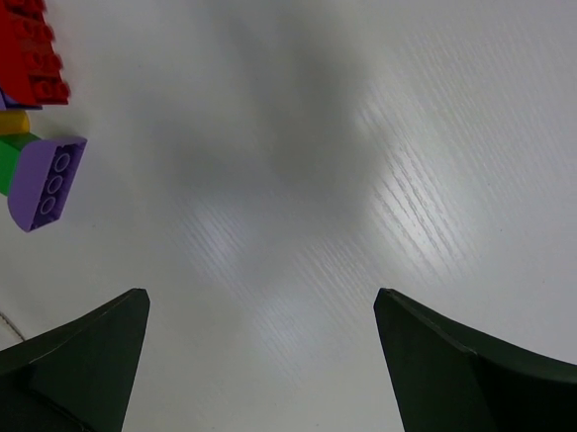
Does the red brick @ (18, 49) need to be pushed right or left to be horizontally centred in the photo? Right.
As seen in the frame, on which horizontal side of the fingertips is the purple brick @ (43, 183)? Left.
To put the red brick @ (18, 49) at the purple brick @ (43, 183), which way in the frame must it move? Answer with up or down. Down.
